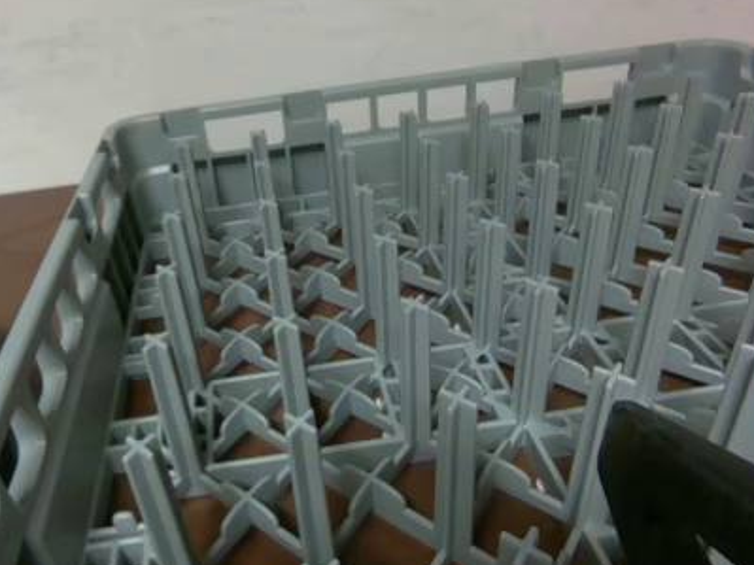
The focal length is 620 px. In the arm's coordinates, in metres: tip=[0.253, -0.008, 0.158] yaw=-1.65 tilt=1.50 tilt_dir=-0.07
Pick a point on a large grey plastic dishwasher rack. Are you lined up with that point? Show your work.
Large grey plastic dishwasher rack: at (713, 284)
Spot straight below the gripper: below the image
Gap right in the image ≈ 0.230 m
Gap up in the image ≈ 0.234 m
Image right, in the arm's axes = (cos(yaw), sin(yaw)) = (cos(-1.65), sin(-1.65)) = (-0.079, -0.997)
Image up, in the arm's axes = (-sin(yaw), cos(yaw)) = (0.997, -0.079)
Move = gap right · image right + gap up · image up = 0.230 · (-0.079, -0.997) + 0.234 · (0.997, -0.079) = (0.215, -0.248) m
New position = tip + move = (0.253, -0.008) + (0.215, -0.248) = (0.468, -0.256) m
Length of the move = √(0.215² + (-0.248)²) = 0.328 m
Lined up (within 0.02 m)? 0.328 ≥ 0.02, so no
